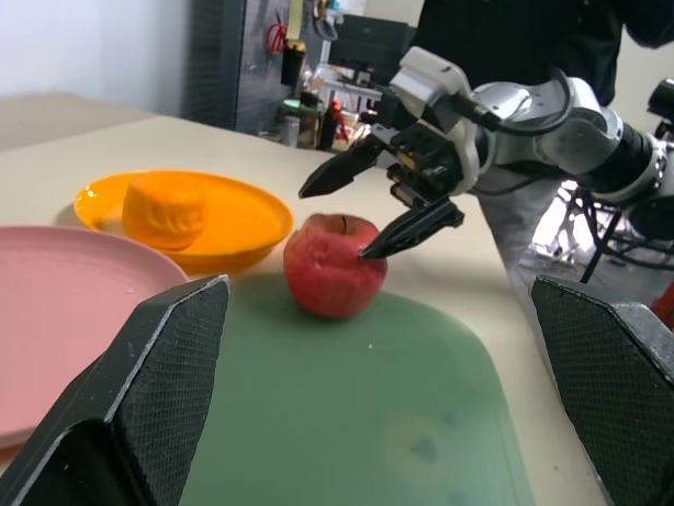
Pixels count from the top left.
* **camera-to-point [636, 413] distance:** 7 cm.
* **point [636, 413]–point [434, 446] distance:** 19 cm.
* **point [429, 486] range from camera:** 22 cm.
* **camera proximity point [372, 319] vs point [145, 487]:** Point [145, 487].
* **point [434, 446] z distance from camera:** 24 cm.
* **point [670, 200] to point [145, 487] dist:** 45 cm.
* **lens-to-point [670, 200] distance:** 37 cm.
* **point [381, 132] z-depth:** 37 cm.
